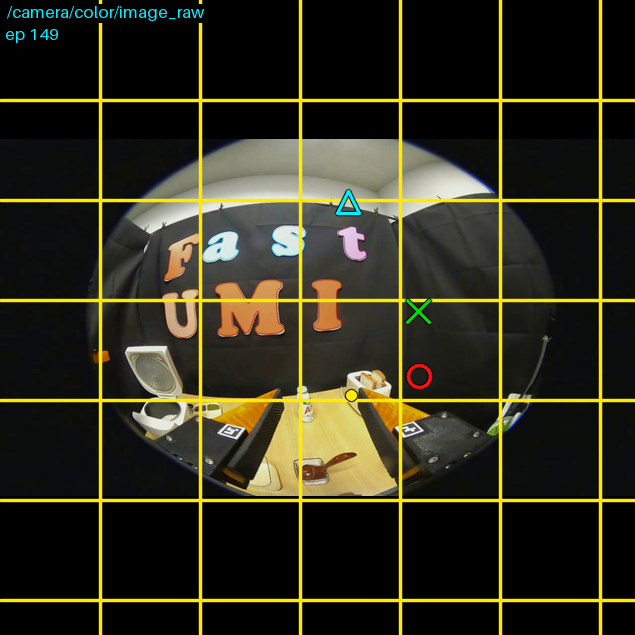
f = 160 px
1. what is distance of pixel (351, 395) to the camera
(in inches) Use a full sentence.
The camera is separated from pixel (351, 395) by 22.9 inches.
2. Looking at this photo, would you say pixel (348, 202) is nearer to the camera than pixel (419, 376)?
No.
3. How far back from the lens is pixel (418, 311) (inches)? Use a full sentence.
In camera coordinates, pixel (418, 311) has a depth of 34.0 inches.
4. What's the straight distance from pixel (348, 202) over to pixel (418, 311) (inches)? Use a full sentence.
A straight line from pixel (348, 202) to pixel (418, 311) would be 44.4 inches long.
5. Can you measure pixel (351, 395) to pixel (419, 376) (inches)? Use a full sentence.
The distance separating pixel (351, 395) and pixel (419, 376) is roughly 21.8 inches.
